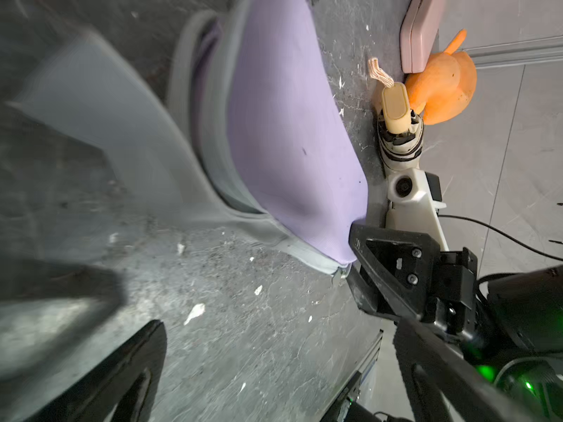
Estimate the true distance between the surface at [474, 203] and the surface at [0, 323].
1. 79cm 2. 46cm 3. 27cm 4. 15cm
1
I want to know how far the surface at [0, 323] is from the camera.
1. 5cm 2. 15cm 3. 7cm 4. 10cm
3
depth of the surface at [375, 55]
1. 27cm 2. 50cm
1
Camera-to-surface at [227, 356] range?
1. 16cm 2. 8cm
1
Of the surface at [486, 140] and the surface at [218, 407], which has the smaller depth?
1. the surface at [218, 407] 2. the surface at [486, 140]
1
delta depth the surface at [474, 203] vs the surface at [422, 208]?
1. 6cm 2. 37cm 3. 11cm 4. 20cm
2
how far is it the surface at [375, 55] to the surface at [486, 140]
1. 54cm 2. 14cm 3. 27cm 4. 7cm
1
